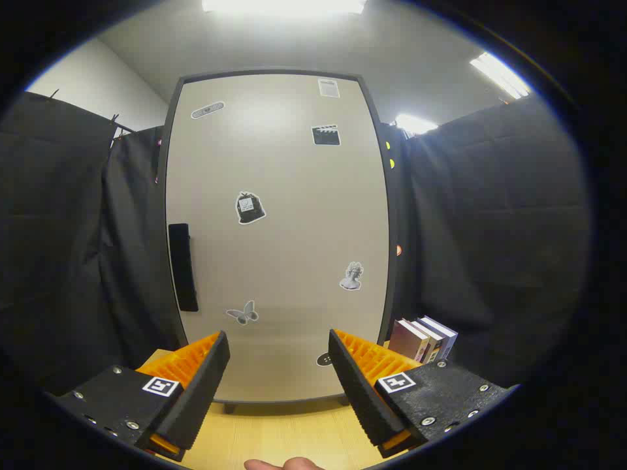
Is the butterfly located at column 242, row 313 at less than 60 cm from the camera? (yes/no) Yes
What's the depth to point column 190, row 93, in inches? 10.0
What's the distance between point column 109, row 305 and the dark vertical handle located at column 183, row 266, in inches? 44.9
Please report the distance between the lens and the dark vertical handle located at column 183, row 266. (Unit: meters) 0.252
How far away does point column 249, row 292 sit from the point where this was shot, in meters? 0.294
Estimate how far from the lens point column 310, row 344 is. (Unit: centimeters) 31.7
